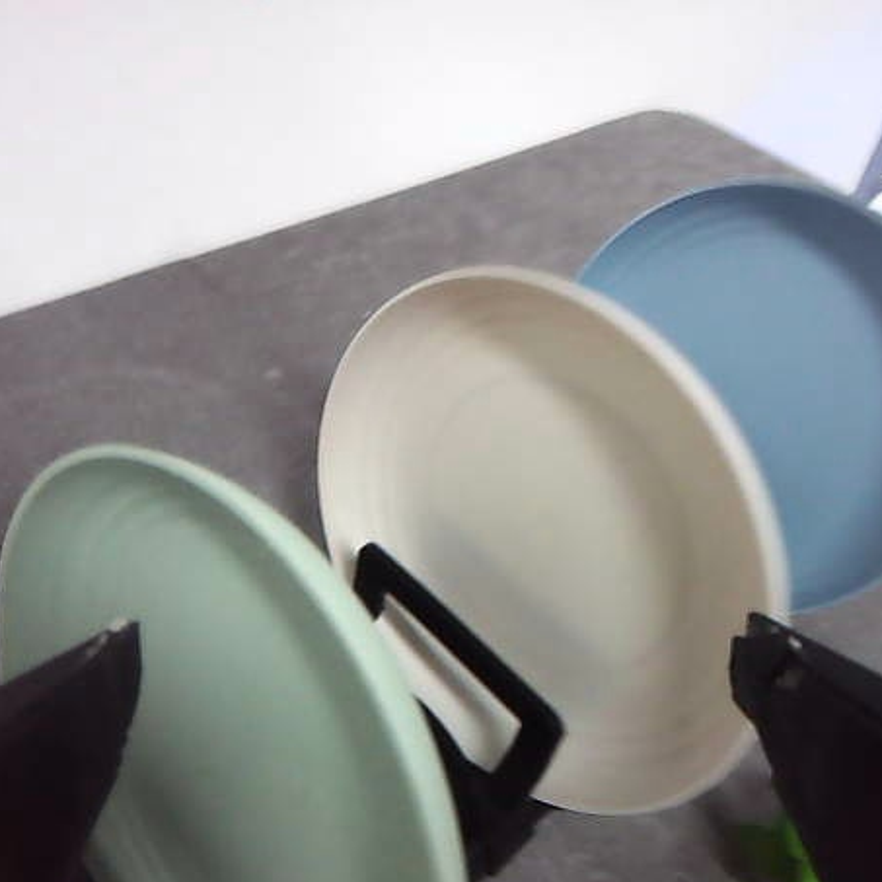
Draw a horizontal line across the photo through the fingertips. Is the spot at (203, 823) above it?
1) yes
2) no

2) no

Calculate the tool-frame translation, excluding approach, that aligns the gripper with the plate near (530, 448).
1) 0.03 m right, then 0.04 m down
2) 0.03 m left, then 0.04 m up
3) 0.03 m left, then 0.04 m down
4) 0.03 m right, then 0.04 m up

1) 0.03 m right, then 0.04 m down

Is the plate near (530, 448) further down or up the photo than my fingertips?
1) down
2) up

2) up

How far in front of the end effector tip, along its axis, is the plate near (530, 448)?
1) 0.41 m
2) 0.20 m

2) 0.20 m

